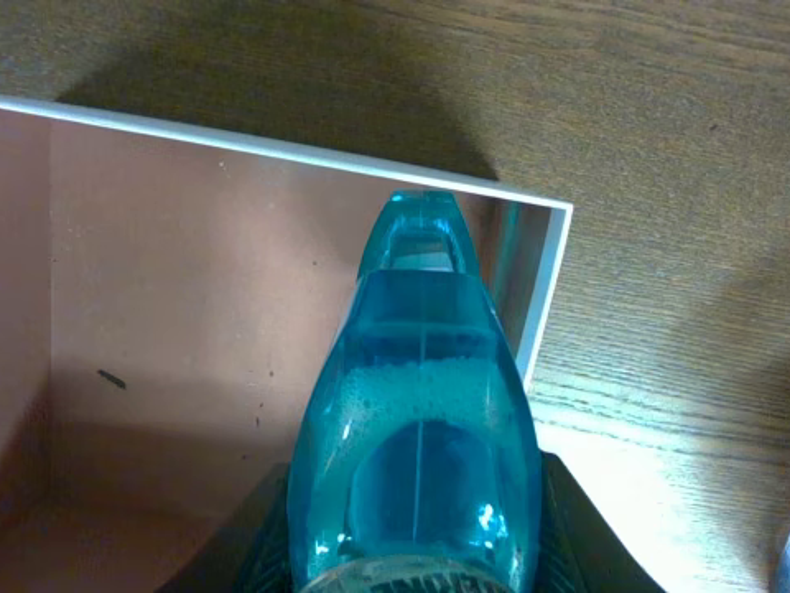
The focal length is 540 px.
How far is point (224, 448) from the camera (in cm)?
26.1
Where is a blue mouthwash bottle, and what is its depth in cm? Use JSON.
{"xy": [413, 483], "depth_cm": 6.7}
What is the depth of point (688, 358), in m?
0.250
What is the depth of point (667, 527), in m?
0.276
